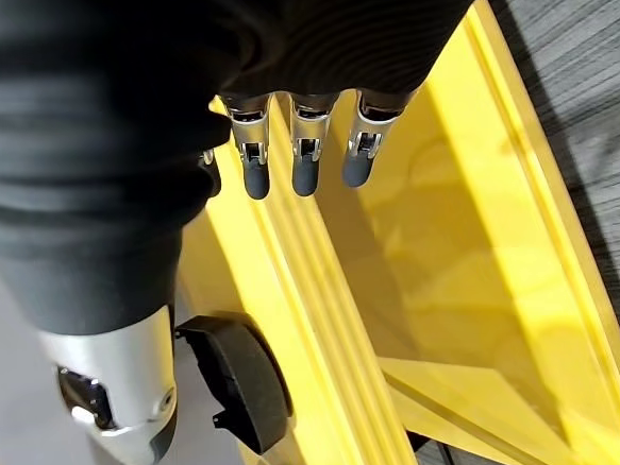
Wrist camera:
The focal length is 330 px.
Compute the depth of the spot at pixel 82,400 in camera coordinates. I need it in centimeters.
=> 6.5 cm.
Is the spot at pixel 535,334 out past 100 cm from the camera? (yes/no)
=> No.
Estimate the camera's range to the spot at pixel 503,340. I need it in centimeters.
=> 50.6 cm.
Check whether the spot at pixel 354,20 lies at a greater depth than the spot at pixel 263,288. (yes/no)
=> No.
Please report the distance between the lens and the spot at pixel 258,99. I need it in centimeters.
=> 12.1 cm.
